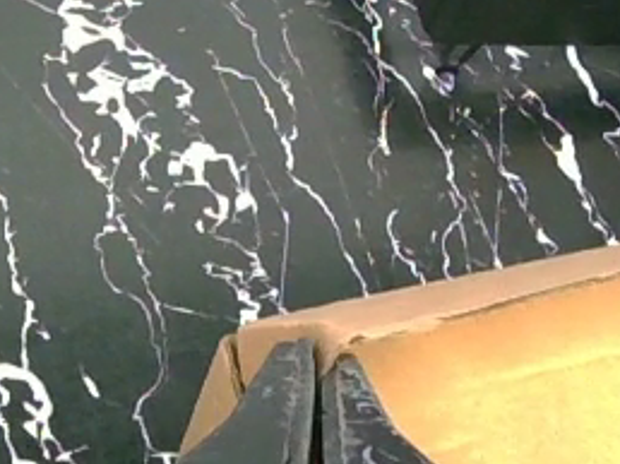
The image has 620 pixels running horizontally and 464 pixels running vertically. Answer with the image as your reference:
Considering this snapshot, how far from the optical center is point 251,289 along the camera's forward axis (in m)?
0.400

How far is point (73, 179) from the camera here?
0.405 m

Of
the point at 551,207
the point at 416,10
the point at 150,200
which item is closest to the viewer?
the point at 150,200

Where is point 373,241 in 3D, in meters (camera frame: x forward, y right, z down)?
(0.427, 0.029, 0.005)

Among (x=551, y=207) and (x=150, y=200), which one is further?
(x=551, y=207)

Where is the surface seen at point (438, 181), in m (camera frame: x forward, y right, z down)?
(0.454, 0.062, -0.024)

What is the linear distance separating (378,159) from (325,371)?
1.051 ft

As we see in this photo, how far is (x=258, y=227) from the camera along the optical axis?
41.6cm

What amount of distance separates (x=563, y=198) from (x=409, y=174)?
82mm

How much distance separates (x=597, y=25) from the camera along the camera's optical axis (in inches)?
18.82

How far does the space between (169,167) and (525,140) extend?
184mm

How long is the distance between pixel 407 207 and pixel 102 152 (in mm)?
141

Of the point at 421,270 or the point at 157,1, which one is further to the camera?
the point at 157,1

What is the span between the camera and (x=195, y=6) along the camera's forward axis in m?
0.469

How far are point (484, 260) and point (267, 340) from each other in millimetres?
293

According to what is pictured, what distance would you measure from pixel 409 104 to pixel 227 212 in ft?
0.385

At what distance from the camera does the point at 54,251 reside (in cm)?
38.7

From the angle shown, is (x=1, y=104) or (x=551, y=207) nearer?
(x=1, y=104)

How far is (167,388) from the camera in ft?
1.215

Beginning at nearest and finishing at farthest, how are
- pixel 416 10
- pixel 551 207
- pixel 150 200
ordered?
1. pixel 150 200
2. pixel 551 207
3. pixel 416 10

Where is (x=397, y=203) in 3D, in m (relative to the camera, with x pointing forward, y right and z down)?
(0.441, 0.041, -0.013)

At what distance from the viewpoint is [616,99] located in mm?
512

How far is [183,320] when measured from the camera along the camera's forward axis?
15.20 inches
